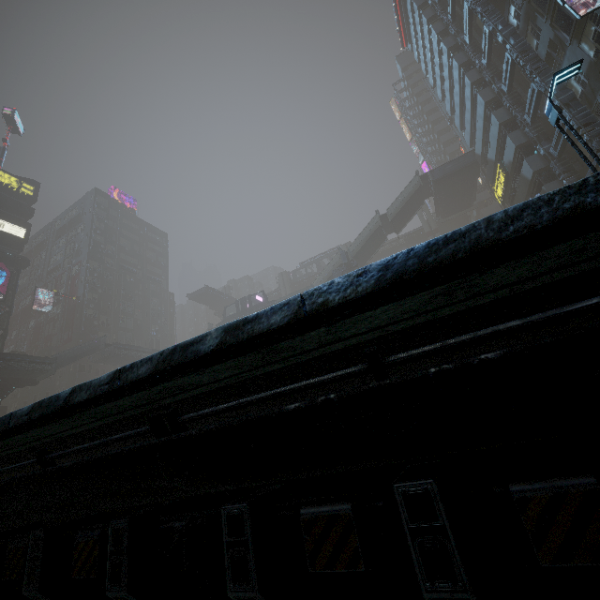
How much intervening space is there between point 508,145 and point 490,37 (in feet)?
29.2

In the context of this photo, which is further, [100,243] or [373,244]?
[100,243]

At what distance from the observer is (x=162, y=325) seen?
62250 mm

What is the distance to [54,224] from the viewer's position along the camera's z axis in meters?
61.9

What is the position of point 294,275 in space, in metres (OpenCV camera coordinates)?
(-1.15, -5.55, 67.00)

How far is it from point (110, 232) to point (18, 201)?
14.0 metres

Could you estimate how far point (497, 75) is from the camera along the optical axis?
27109mm

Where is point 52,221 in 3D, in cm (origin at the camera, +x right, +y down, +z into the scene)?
(-5072, -1607, 6159)

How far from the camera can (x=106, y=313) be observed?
171 ft

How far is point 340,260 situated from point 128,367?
40627 mm

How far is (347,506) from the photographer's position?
2004 millimetres

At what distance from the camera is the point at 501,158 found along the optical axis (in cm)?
3022

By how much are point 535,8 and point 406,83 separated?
176 ft

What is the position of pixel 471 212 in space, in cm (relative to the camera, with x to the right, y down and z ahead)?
(3297, -1689, 5781)

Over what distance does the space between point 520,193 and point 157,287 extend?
6160 centimetres

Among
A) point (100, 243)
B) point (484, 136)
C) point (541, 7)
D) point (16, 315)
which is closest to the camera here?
point (541, 7)

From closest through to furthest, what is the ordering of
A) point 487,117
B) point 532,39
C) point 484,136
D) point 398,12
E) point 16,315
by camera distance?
1. point 532,39
2. point 487,117
3. point 484,136
4. point 398,12
5. point 16,315

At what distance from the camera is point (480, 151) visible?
111 feet

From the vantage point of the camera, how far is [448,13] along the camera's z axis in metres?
30.8

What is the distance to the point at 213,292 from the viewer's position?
62094 millimetres

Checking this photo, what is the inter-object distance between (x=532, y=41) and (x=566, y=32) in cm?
424

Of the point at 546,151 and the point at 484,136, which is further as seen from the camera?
the point at 484,136

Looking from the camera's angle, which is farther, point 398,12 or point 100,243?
point 100,243
